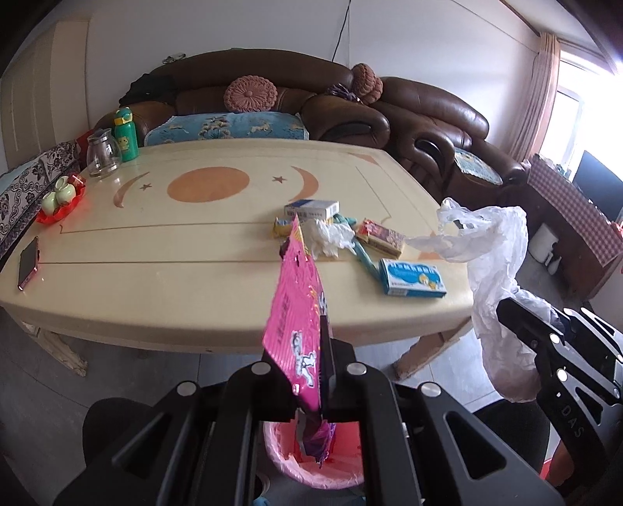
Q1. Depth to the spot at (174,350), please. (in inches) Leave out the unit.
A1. 11.8

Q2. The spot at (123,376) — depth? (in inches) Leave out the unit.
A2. 21.8

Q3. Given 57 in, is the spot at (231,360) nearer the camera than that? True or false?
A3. True

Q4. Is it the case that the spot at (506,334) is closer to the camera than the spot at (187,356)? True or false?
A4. True

